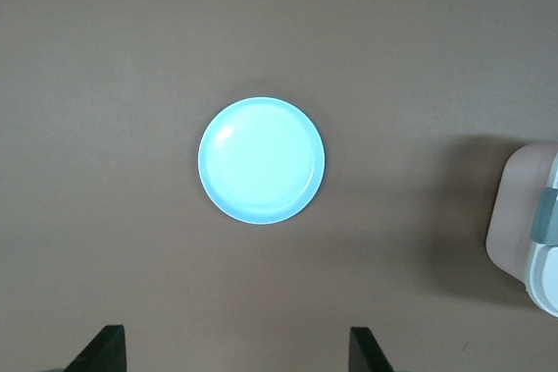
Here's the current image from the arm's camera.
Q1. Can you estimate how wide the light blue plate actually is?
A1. approximately 18.9 centimeters

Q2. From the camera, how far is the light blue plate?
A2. approximately 57.4 centimeters

